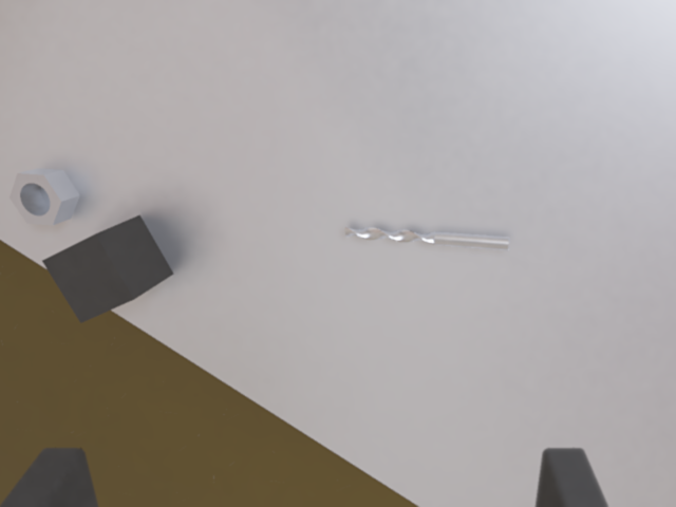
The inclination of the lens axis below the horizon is 65°.
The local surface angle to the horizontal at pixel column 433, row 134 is 0°.
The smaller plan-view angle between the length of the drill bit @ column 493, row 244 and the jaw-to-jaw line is 1°.
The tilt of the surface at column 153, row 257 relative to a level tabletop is 90°.
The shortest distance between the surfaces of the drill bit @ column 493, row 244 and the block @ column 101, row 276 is 122 mm.
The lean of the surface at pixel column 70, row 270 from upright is 90°.
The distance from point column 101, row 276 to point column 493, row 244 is 226 mm.
